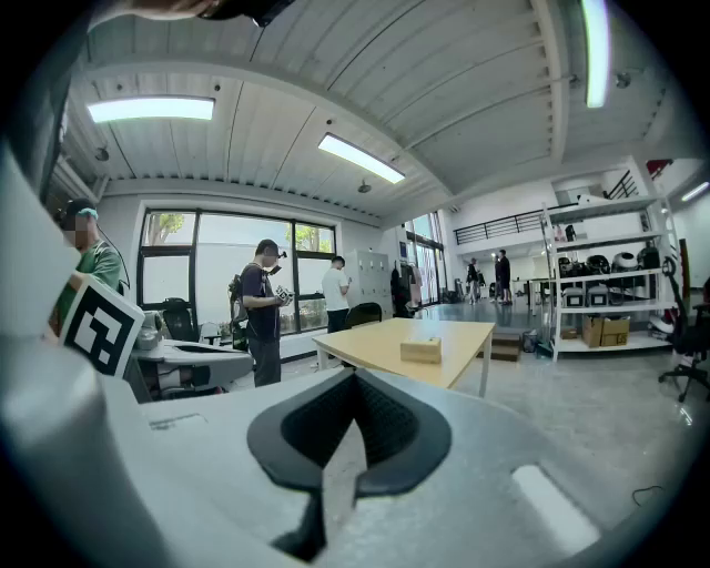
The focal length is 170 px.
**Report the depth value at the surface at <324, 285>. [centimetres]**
246.2 centimetres

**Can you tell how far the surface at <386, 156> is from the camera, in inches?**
73.7 inches

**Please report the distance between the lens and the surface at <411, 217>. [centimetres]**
332.5 centimetres

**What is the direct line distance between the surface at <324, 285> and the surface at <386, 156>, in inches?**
78.7 inches

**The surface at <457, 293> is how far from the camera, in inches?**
205.7 inches

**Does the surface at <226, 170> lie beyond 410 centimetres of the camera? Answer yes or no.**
no

